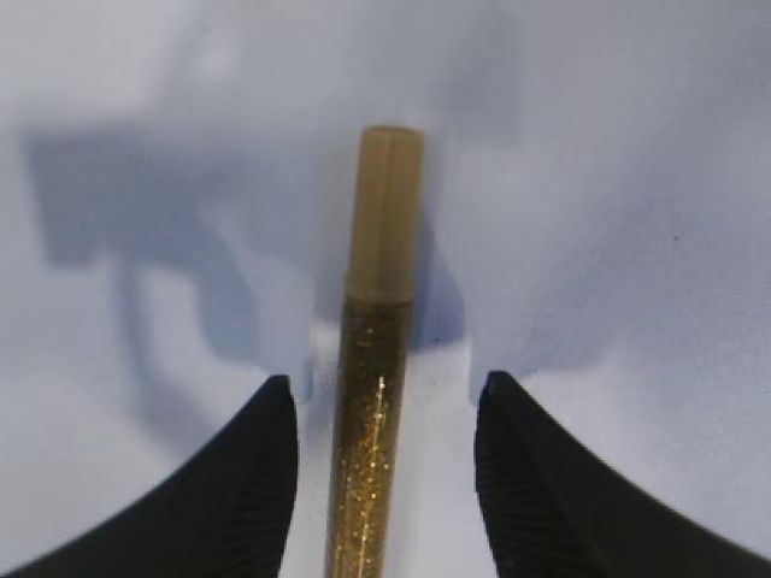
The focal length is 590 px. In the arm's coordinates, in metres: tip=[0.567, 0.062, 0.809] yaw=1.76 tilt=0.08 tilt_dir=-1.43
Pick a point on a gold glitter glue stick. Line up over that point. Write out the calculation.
Gold glitter glue stick: at (368, 447)
Going straight down, the gripper lands at: (382, 390)
Offset right in the image ≈ -0.002 m
Offset up in the image ≈ -0.013 m
Image right, in the arm's axes = (cos(yaw), sin(yaw)) = (cos(1.76), sin(1.76)) = (-0.188, 0.982)
Image up, in the arm's axes = (-sin(yaw), cos(yaw)) = (-0.982, -0.188)
Move = offset right × image right + offset up × image up = -0.002 × (-0.188, 0.982) + (-0.013) × (-0.982, -0.188) = (0.013, 0.000) m
Goal = tip + move = (0.567, 0.062) + (0.013, 0.000) = (0.580, 0.062) m
Distance to move = √(0.013² + 0.000²) = 0.013 m
Lined up to begin with (within 0.02 m)? 0.013 < 0.02, so yes
